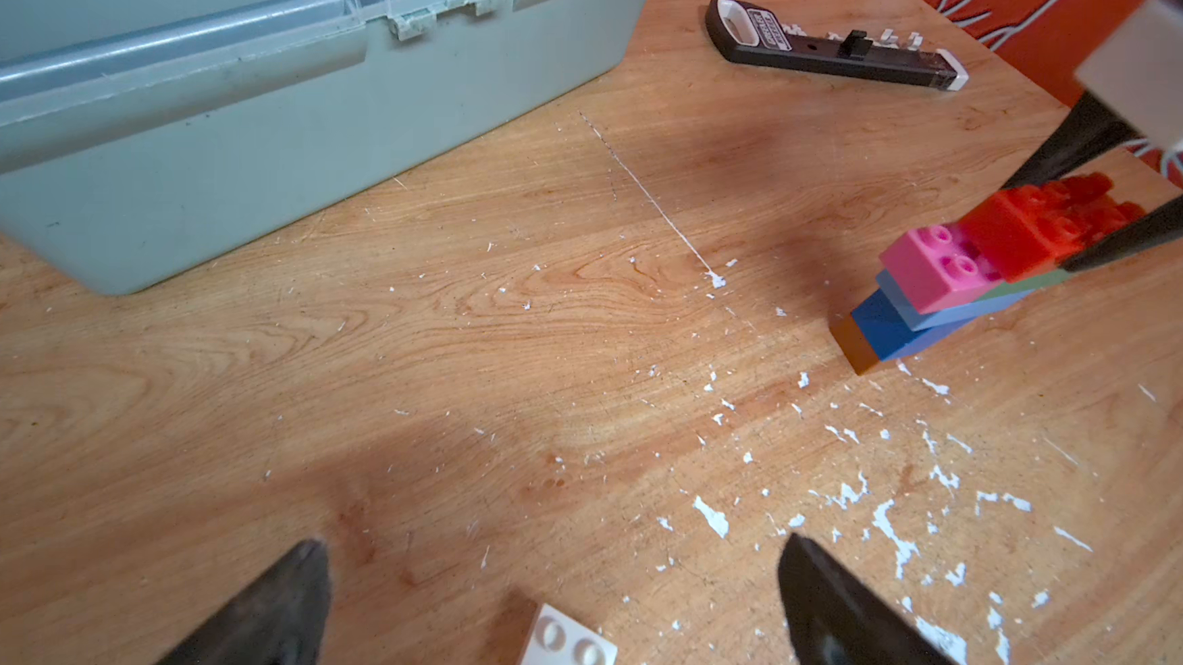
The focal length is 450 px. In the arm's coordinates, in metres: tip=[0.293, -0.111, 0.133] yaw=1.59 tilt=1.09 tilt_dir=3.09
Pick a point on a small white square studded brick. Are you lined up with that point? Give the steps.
Small white square studded brick: at (566, 663)
Going straight down, the gripper lands at: (510, 603)
Gap right in the picture ≈ 0.020 m
Gap up in the picture ≈ -0.019 m
Picture right, in the arm's axes = (cos(yaw), sin(yaw)) = (cos(1.59), sin(1.59)) = (-0.019, 1.000)
Picture up, in the arm's axes = (-sin(yaw), cos(yaw)) = (-1.000, -0.019)
Move = gap right × picture right + gap up × picture up = 0.020 × (-0.019, 1.000) + (-0.019) × (-1.000, -0.019) = (0.019, 0.020) m
Goal = tip + move = (0.293, -0.111) + (0.019, 0.020) = (0.312, -0.091) m
Length of the move = √(0.019² + 0.020²) = 0.028 m
Lined up (within 0.02 m)? 0.028 ≥ 0.02, so no
